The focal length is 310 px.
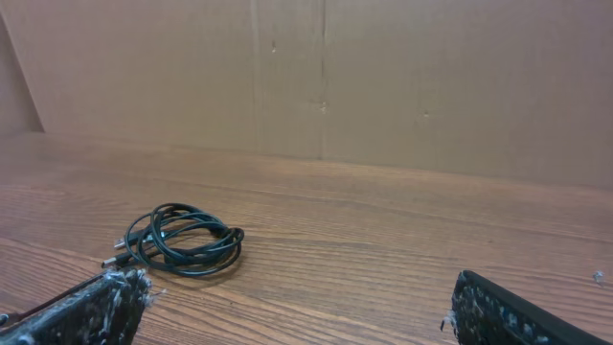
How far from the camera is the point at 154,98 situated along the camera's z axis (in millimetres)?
720

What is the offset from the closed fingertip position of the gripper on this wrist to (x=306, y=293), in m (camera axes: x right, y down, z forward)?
(0.002, 0.095, 0.233)

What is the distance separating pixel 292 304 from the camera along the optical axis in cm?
31.5

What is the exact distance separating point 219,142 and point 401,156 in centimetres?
40.0

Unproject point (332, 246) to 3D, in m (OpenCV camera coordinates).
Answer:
(0.037, 0.096, 0.396)

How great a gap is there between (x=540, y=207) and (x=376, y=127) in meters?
0.289

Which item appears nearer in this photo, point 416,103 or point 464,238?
point 464,238

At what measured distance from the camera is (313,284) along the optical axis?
1.117ft

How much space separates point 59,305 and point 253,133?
62.3 centimetres

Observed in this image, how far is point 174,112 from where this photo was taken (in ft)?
2.358

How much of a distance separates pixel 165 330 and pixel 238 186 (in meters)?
0.294

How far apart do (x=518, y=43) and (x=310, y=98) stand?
0.351m

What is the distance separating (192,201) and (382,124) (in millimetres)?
367

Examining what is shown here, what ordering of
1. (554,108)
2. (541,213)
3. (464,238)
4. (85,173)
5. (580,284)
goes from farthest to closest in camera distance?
(85,173) > (554,108) > (541,213) > (464,238) > (580,284)

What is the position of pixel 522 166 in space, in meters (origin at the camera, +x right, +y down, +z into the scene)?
(0.386, -0.008, 0.545)

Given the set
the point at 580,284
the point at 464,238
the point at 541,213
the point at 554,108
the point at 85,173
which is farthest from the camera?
the point at 85,173

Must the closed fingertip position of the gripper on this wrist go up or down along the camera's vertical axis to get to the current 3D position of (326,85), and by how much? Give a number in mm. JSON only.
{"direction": "up", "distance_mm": 197}

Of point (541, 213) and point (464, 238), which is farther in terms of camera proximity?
point (541, 213)

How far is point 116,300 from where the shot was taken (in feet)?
0.258

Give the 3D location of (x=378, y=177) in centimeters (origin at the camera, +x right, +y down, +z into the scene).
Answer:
(13.8, 1.2, 57.3)

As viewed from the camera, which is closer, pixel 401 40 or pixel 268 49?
pixel 401 40

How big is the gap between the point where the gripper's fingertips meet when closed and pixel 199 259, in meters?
0.284

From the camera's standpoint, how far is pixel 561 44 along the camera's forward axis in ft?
1.524

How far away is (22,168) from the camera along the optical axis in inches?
25.79

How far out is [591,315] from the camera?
0.295 m

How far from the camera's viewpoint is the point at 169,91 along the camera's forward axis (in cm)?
70.1

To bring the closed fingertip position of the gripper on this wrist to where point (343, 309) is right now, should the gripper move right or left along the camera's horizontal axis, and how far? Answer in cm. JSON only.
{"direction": "right", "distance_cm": 3.9}
